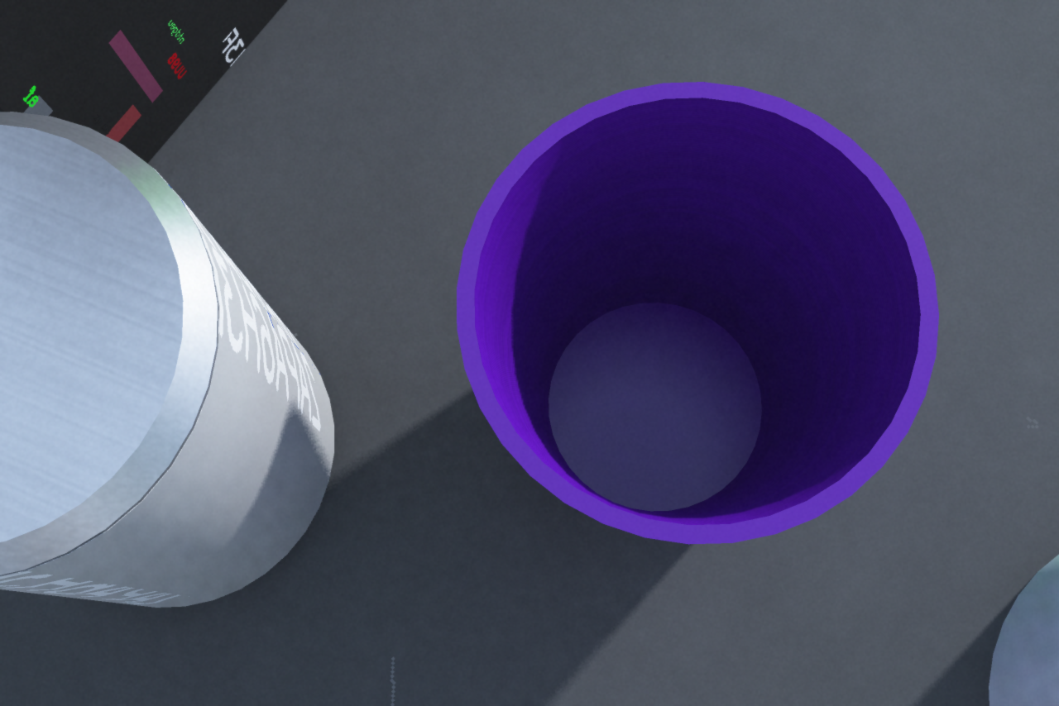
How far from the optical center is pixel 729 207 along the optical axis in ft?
0.796

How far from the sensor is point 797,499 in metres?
0.200

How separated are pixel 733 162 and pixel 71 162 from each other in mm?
116

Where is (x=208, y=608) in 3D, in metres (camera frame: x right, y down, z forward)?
(-0.074, 0.059, 0.280)

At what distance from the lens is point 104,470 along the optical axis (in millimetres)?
176

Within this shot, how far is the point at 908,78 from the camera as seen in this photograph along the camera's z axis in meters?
0.308

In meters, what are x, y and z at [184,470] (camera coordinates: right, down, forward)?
(-0.053, 0.018, 0.187)

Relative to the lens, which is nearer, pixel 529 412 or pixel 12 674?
pixel 529 412

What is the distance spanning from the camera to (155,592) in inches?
9.33

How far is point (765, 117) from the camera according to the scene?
212mm

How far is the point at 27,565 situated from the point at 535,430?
0.334ft

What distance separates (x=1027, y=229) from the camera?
0.297 metres

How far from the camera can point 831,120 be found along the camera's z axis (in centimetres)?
30.5

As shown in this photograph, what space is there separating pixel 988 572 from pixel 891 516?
25mm

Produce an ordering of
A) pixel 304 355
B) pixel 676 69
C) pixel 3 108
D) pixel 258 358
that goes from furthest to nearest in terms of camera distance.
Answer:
pixel 676 69 > pixel 304 355 > pixel 3 108 > pixel 258 358

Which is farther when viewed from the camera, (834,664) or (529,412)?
(834,664)

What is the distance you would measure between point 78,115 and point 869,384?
178 mm
